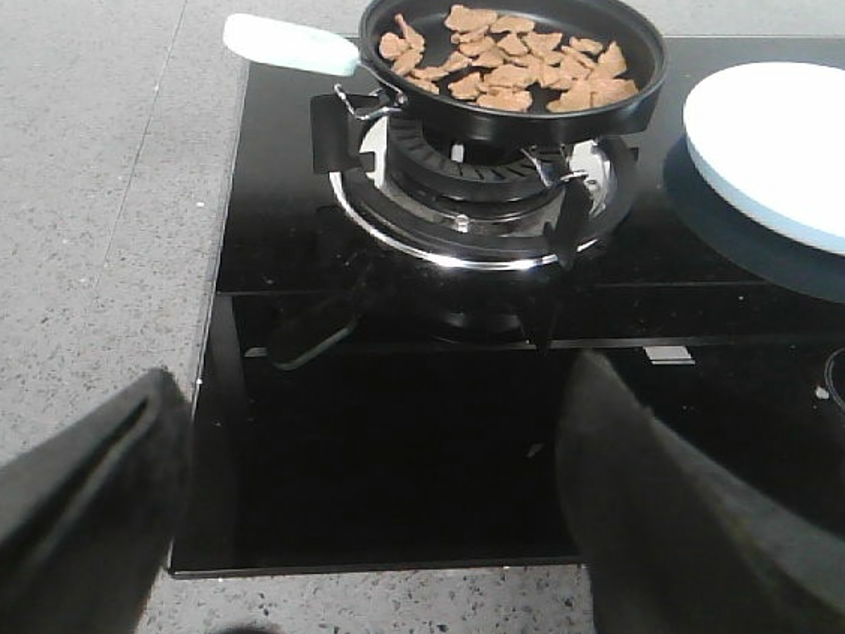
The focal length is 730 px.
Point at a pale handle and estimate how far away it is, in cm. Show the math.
Location: (295, 47)
Edge pixels: (224, 33), (358, 59)
Size in the image = √((358 − 224)² + (59 − 33)²) = 136 px
Physical size ≈ 6.3 cm
Distance from the camera = focal length × physical size / size in the image = 730 × 6.3 / 136 = 33.8 cm
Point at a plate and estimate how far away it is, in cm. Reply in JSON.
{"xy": [788, 146], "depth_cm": 48.1}
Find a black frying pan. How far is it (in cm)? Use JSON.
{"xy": [511, 48], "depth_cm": 41.3}
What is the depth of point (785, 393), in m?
0.341
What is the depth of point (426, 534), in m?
0.287
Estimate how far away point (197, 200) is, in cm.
43.0
